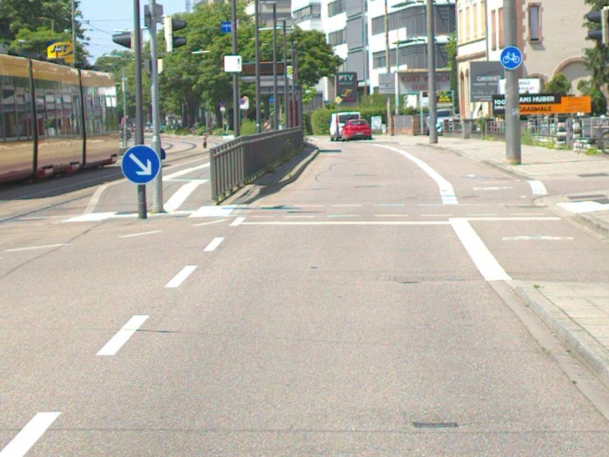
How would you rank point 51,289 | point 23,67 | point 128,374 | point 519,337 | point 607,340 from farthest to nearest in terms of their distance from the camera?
point 23,67, point 51,289, point 519,337, point 607,340, point 128,374

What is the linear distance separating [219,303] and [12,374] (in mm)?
5243

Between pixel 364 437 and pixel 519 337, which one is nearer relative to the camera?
pixel 364 437

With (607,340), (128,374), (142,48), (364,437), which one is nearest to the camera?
(364,437)

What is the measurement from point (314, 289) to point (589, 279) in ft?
9.91

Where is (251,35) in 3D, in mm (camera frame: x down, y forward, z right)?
(-3785, 46736, -1055)

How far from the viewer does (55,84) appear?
62167 millimetres

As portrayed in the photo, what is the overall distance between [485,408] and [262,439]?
1675 millimetres

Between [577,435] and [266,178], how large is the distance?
34.8 metres

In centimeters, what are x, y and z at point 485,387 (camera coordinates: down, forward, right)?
(91, 1375, 104)

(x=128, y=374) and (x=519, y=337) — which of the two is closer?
(x=128, y=374)

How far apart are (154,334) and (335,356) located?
189 centimetres

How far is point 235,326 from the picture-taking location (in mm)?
17628

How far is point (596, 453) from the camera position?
1107 cm

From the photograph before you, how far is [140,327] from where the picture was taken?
17.6m

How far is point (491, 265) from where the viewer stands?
2492 cm

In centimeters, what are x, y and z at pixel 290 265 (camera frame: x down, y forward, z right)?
(39, 2479, -14)

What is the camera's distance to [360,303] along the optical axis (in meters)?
19.9

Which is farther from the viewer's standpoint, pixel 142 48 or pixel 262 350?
pixel 142 48

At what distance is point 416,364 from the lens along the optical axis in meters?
15.0

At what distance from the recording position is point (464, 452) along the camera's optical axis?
1116 cm

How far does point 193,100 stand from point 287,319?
18.4 meters

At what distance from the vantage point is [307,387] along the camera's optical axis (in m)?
13.7
